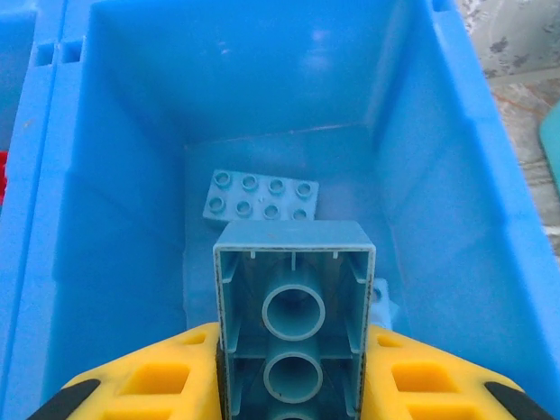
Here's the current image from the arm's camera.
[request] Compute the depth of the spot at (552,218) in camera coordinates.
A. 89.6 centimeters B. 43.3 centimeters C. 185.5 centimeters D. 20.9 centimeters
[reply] D
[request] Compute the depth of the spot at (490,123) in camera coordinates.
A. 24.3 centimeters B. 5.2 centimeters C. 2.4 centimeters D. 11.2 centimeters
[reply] D
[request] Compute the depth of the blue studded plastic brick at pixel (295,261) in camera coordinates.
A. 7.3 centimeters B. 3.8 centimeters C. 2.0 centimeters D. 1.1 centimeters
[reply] A
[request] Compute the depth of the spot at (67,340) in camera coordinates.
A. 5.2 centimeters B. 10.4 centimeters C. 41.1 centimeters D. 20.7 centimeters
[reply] B
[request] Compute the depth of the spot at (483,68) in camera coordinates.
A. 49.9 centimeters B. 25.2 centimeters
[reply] B
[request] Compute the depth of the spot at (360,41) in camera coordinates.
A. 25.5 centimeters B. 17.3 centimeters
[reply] B
